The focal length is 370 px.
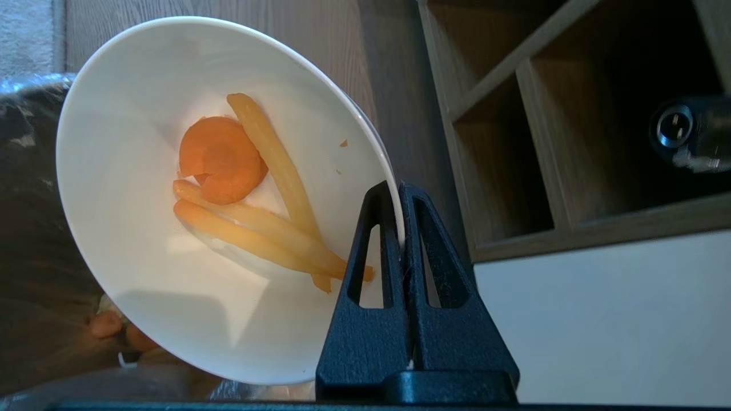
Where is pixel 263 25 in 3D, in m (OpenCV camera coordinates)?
(-0.173, -0.301, 0.608)

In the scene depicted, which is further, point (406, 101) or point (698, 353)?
point (406, 101)

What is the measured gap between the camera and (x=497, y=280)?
42.4 cm

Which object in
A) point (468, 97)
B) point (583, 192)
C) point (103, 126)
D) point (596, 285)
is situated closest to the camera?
point (103, 126)

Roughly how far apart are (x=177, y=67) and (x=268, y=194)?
5.5cm

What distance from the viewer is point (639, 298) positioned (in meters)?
0.266

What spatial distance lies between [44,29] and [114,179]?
0.543 meters

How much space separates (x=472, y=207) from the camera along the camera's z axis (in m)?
0.465

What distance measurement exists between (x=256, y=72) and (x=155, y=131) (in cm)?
4.8

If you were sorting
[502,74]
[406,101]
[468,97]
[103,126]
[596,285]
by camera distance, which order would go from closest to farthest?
1. [103,126]
2. [596,285]
3. [502,74]
4. [468,97]
5. [406,101]

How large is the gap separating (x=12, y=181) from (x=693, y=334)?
431 mm

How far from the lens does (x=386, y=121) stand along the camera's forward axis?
635mm

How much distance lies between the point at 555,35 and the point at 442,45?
227mm

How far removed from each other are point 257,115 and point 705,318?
0.951ft

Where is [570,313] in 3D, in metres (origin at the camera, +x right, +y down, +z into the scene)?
(0.184, 0.097, 0.329)

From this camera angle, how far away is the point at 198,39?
0.355ft

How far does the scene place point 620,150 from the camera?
1.207 feet

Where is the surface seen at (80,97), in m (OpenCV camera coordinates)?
(-0.088, -0.033, 0.111)

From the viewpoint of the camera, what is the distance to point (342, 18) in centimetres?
66.2

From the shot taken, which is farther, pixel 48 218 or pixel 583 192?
pixel 583 192

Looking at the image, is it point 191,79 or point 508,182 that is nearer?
point 191,79

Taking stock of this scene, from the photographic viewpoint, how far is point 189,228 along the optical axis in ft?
0.511

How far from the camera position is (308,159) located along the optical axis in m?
0.140
